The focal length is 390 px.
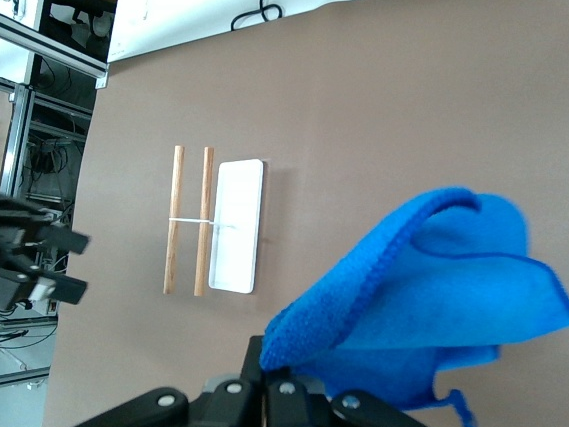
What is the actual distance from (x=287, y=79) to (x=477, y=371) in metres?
0.555

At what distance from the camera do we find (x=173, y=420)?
10.6cm

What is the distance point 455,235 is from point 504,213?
0.122ft

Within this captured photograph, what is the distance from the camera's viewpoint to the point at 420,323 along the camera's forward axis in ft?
0.512

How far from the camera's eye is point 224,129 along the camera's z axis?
2.602 ft

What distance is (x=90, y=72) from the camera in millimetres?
1111

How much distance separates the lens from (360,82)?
24.29 inches

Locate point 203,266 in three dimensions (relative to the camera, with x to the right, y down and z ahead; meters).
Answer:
(-0.153, 0.101, 0.739)

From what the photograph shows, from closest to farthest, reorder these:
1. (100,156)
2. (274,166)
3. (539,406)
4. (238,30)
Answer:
(539,406) → (274,166) → (238,30) → (100,156)

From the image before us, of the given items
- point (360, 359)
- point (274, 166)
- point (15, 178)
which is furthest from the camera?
point (15, 178)

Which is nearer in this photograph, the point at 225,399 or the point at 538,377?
the point at 225,399

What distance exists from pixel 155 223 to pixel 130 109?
341 mm

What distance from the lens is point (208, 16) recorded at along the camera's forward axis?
87.8 cm

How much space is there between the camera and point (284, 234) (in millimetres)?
667

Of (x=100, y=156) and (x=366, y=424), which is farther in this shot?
(x=100, y=156)

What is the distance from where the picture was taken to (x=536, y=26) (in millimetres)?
473

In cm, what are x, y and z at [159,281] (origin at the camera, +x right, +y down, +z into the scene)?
(-27.3, 14.9, 85.5)

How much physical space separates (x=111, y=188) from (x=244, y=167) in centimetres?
47.7

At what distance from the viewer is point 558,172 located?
0.436 metres

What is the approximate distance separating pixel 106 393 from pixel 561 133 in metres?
1.028

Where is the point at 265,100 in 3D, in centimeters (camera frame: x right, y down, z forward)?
(-3.5, -21.3, 73.6)

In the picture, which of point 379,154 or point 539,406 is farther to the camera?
point 379,154

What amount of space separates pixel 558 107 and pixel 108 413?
1.758ft
